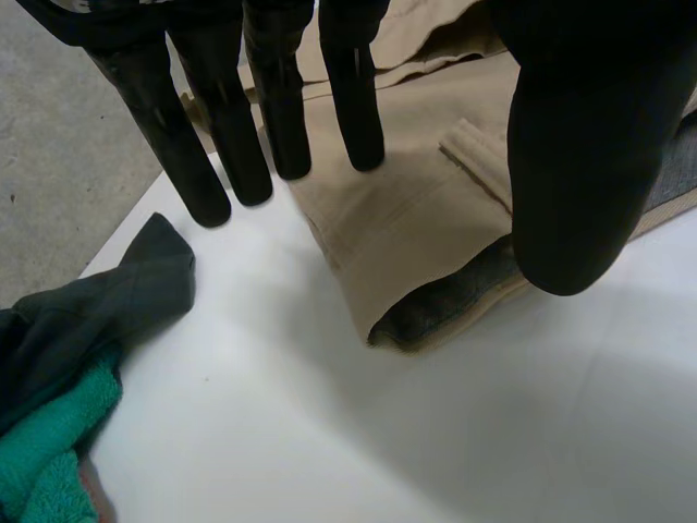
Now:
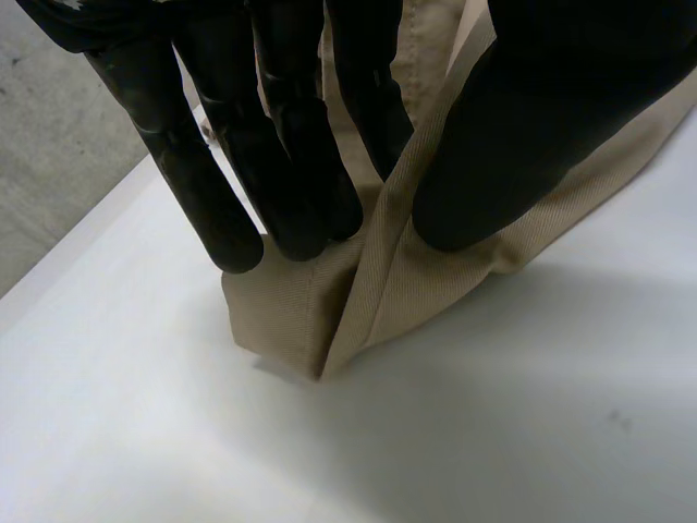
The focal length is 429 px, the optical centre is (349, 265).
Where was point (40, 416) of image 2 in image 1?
[288, 212]
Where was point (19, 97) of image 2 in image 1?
out of view
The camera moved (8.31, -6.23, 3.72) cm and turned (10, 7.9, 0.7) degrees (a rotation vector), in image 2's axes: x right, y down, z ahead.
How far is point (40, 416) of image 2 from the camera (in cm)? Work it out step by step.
Match in image 1: (288, 212)
Lens distortion: small
With the camera's turn undone = (288, 212) rotated by (-10, -7.9, -0.7) degrees = (226, 288)
Disparity in x = 226 - 40 = 186 px
Pixels from centre = 226 - 349 = -123 px
Depth = (focal length * move right - pixels from centre * move ahead) / disparity = (429 * 8.31 - (-123) * 3.72) / 186 = (3564.99 - (-457.56)) / 186 = 4022.55 / 186 = 21.6 cm
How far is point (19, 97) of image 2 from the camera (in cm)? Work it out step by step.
Match in image 1: out of view, so can't triangulate
Depth ≈ 49.7 cm
